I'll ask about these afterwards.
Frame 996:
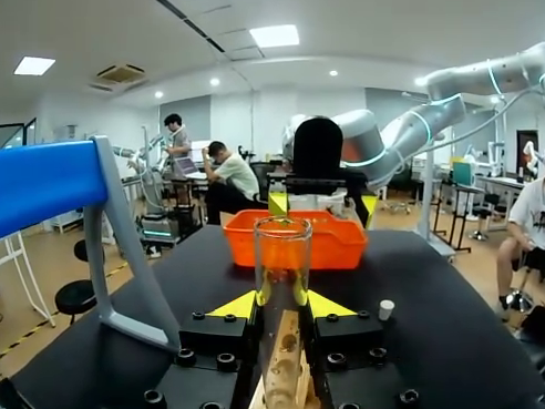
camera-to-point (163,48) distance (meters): 2.52
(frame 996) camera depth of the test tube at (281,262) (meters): 0.08
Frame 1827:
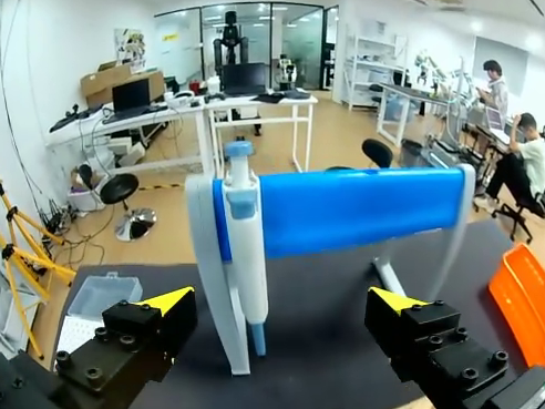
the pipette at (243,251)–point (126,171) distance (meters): 2.26
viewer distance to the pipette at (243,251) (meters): 0.16
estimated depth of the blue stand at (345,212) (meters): 0.19
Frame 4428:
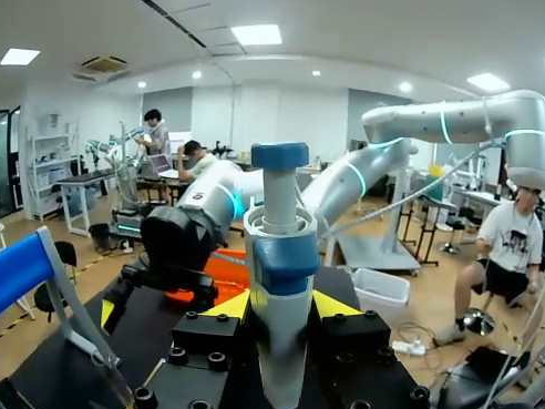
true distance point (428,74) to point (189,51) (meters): 3.99
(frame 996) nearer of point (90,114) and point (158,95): point (90,114)
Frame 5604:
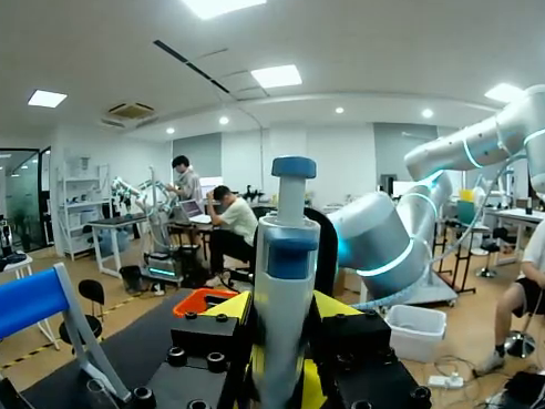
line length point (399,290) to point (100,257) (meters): 3.66
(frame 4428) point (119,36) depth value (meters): 1.94
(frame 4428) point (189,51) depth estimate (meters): 3.01
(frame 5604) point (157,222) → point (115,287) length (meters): 1.02
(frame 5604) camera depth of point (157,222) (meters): 2.75
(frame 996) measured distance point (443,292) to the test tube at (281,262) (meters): 0.42
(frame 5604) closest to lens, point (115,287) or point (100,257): point (115,287)
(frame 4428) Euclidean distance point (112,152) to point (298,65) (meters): 3.20
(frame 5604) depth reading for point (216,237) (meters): 2.55
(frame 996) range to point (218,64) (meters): 3.45
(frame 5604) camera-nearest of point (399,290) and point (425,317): point (399,290)
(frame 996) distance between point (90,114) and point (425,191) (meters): 5.86
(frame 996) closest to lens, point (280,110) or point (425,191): point (425,191)
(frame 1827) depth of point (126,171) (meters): 1.92
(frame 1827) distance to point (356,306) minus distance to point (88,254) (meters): -1.01
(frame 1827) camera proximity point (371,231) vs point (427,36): point (371,231)
